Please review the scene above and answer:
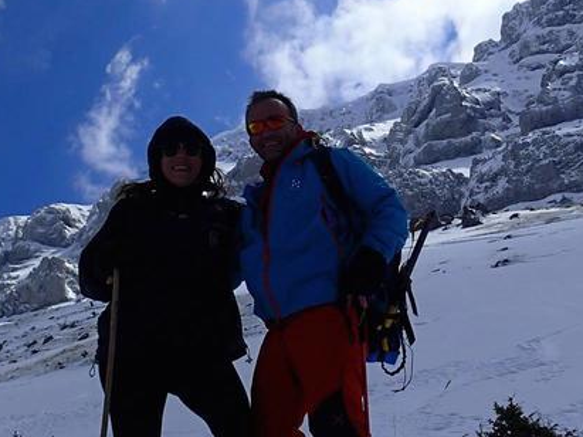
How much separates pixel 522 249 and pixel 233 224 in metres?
11.6

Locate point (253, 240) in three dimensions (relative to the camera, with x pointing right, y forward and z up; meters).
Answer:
(-0.14, 3.00, -0.08)

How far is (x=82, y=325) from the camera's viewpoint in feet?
86.7

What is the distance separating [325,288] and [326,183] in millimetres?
422

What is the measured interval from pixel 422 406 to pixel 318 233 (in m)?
3.59

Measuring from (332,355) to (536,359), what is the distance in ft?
14.3

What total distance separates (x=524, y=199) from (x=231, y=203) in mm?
65880

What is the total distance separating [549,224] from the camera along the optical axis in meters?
19.6

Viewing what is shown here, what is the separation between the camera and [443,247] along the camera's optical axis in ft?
61.3

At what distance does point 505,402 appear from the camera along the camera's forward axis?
5512 millimetres

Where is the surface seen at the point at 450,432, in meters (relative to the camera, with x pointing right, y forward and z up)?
(1.11, 5.34, -1.48)

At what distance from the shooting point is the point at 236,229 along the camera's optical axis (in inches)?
119

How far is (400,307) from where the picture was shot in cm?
280

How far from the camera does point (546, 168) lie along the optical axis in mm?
66215

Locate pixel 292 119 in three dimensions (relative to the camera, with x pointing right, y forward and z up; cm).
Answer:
(1, 318, 40)

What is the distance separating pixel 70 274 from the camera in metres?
66.0

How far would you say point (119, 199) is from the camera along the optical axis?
3071 mm
